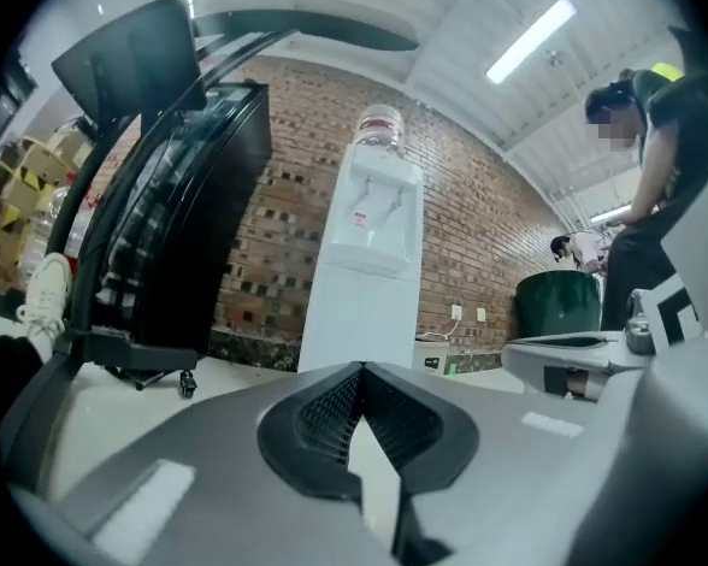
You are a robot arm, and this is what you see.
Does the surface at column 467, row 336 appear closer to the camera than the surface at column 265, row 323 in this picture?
nope

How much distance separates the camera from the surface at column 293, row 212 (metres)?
It's roughly 0.825 m from the lens.

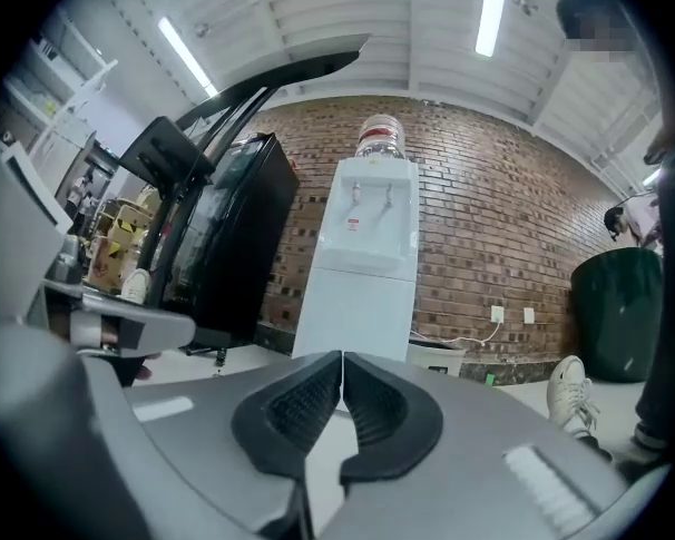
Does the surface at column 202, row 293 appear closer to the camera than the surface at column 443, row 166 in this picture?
yep

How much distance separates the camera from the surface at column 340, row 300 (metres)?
It's roughly 0.438 m from the lens.

